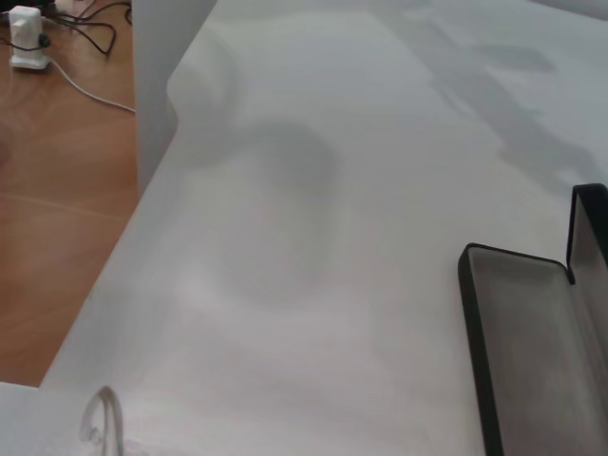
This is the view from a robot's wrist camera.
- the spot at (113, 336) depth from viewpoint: 27.7 centimeters
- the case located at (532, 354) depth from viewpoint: 31.1 centimeters
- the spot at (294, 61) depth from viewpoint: 48.9 centimeters
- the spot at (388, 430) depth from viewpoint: 27.4 centimeters
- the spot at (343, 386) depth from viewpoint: 28.5 centimeters
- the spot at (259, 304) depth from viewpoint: 30.8 centimeters
